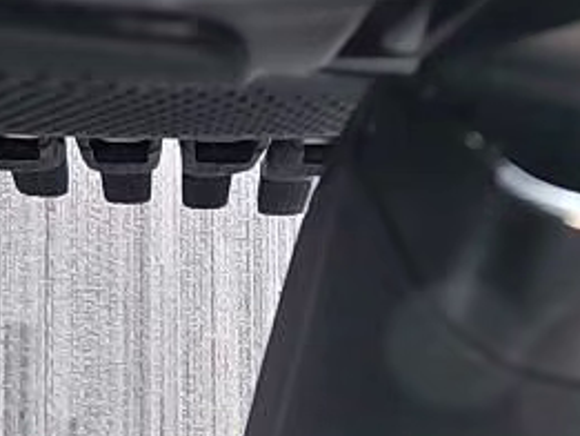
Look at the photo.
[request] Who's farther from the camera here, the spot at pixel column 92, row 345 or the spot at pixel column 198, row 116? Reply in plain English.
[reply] The spot at pixel column 92, row 345 is the farther one.
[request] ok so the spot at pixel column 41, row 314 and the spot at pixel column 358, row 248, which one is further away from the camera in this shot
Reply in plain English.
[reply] I think the spot at pixel column 41, row 314.
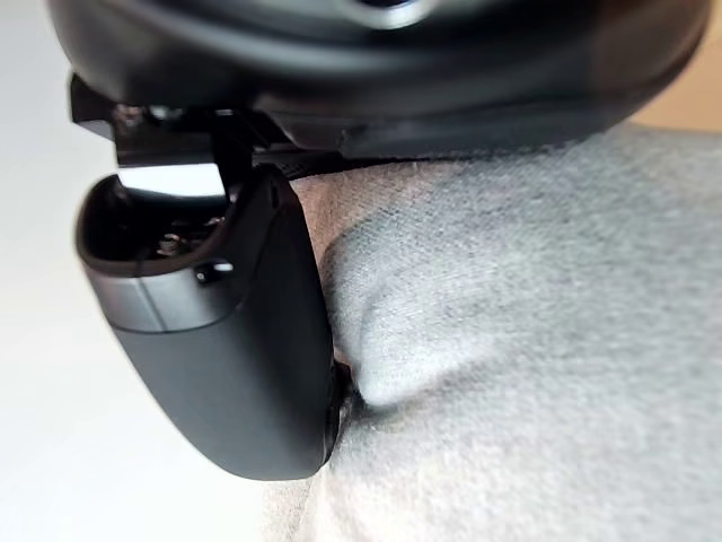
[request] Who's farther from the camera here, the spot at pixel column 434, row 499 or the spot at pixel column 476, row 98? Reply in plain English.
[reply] The spot at pixel column 434, row 499 is the farther one.
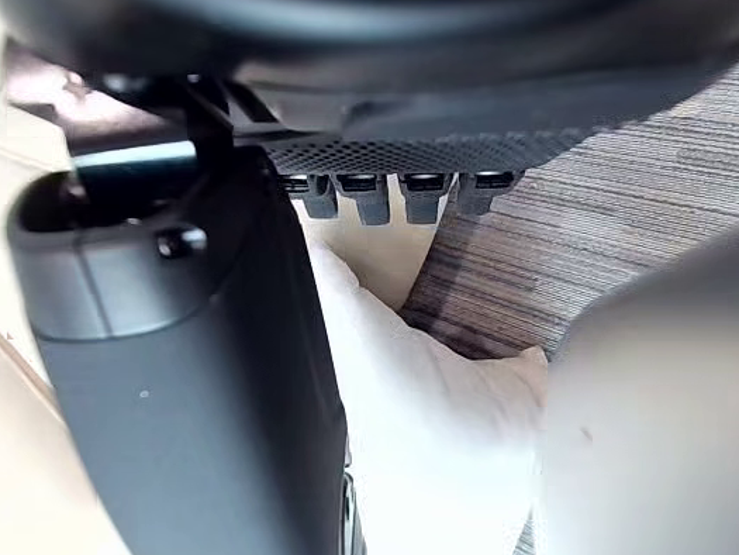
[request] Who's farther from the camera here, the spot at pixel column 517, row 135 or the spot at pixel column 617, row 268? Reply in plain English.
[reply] The spot at pixel column 617, row 268 is the farther one.
